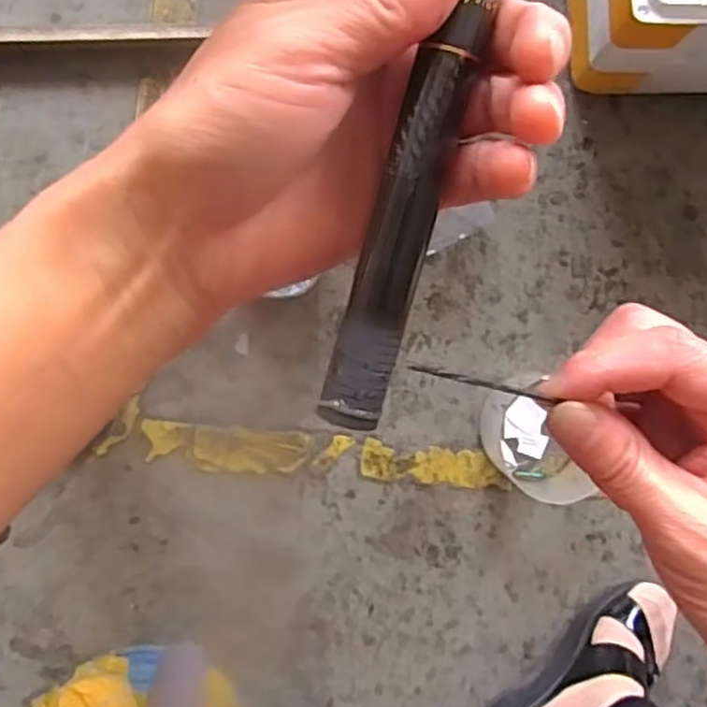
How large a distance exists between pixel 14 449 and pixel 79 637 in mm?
588

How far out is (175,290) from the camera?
0.203 m

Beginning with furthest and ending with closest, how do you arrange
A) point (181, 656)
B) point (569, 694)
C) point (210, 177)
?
1. point (569, 694)
2. point (181, 656)
3. point (210, 177)

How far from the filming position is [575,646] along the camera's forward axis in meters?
0.718

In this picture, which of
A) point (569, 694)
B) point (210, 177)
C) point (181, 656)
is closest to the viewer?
point (210, 177)

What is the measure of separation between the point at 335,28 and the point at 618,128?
622 mm

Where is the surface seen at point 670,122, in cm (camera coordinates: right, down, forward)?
(33.0, -24.2, 71.8)

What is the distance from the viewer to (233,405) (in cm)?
71.3

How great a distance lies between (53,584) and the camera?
2.329 ft

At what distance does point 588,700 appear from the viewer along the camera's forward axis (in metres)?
0.657

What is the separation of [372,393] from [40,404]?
0.089 metres

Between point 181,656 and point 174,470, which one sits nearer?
point 181,656

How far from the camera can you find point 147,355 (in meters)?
0.212

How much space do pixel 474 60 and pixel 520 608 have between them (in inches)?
26.06

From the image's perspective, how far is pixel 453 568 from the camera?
74.3 cm

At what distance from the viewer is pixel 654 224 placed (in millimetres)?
735

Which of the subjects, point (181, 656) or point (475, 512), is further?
point (475, 512)

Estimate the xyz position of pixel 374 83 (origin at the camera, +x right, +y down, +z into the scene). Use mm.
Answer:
(6, -79, 203)

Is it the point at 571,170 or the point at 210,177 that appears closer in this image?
the point at 210,177

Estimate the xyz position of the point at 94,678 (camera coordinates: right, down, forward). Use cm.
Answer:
(-17.6, 21.6, 53.9)

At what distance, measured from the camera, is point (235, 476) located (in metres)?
0.718

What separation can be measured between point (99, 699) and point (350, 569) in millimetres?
263
